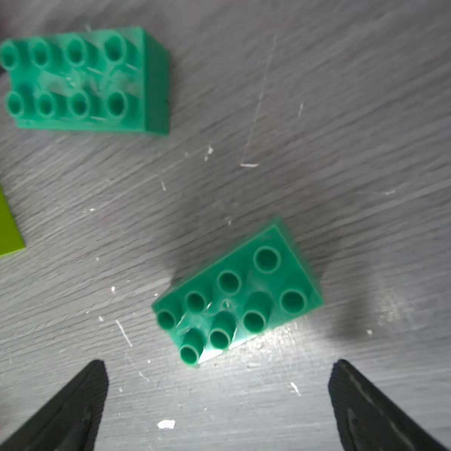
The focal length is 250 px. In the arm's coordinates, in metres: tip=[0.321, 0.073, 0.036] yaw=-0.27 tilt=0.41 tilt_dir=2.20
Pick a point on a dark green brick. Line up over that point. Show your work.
Dark green brick: at (238, 296)
Going straight down, the gripper lands at: (242, 330)
Offset right in the image: about 0.003 m
Offset up in the image: about 0.025 m
Image right, in the arm's axes = (cos(yaw), sin(yaw)) = (cos(-0.27), sin(-0.27)) = (0.964, -0.267)
Image up, in the arm's axes = (-sin(yaw), cos(yaw)) = (0.267, 0.964)
Move = offset right * image right + offset up * image up = 0.003 * (0.964, -0.267) + 0.025 * (0.267, 0.964) = (0.010, 0.023) m
New position = tip + move = (0.321, 0.073) + (0.010, 0.023) = (0.331, 0.096) m
Length of the move = sqrt(0.010^2 + 0.023^2) = 0.025 m
Already lined up (within 0.02 m)? 0.025 >= 0.02, so no
